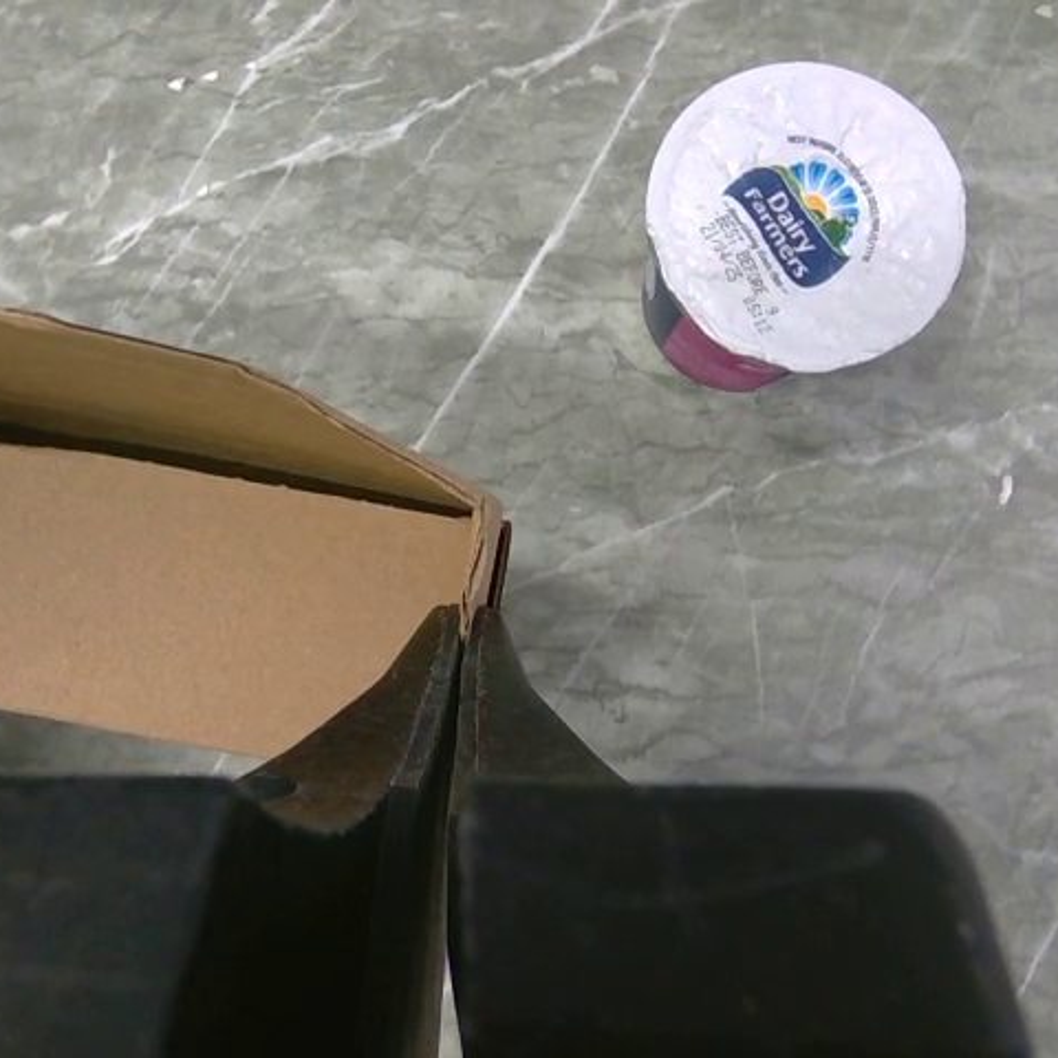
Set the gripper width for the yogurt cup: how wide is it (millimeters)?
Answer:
Around 73 mm
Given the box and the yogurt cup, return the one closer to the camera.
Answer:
The box
